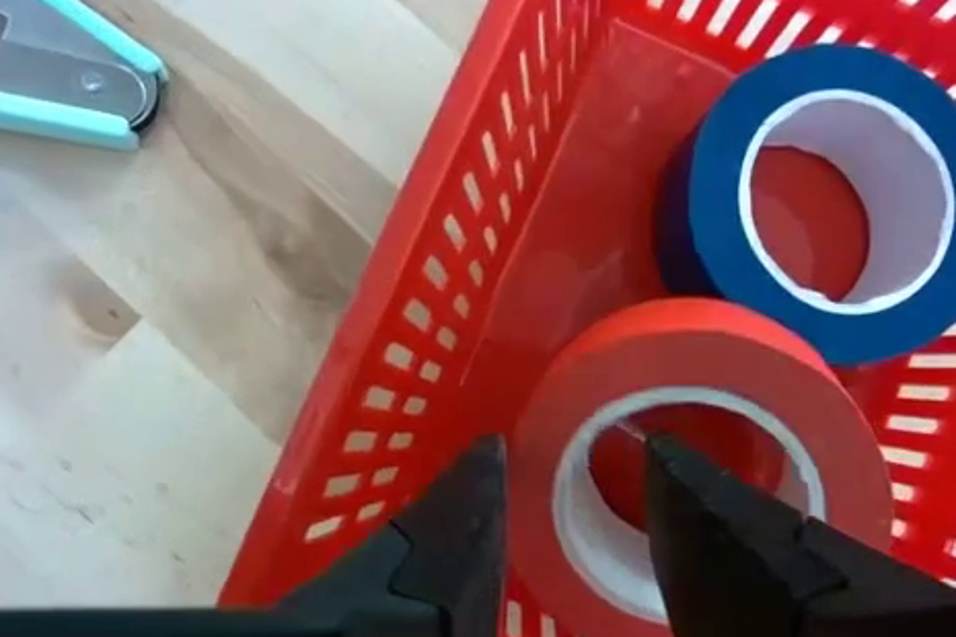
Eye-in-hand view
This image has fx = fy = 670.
<question>Hooking the blue tape roll at <837, 196> and towing it leftward across the picture would take it which way, toward the centre or away from the centre?
1. toward the centre 2. away from the centre</question>
<answer>1</answer>
<question>If the blue tape roll at <837, 196> were pushed sideways toward the image's nearest edge, would it go right or left?
1. right 2. left</question>
<answer>1</answer>
<question>Would cropping away the left half of this picture keep the red tape roll at <704, 358> in view?
1. no 2. yes</question>
<answer>2</answer>
